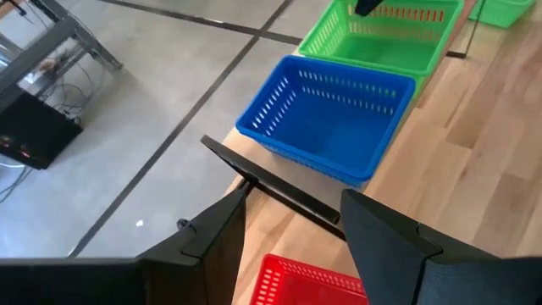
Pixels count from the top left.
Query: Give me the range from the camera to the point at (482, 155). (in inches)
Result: 15.7 inches
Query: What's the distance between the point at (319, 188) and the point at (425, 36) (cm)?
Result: 25.1 centimeters
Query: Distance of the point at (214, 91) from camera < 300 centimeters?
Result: Yes
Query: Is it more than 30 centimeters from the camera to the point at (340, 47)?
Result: Yes
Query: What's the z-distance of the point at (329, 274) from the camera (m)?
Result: 0.345 meters
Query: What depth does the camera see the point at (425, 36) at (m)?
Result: 0.359 meters
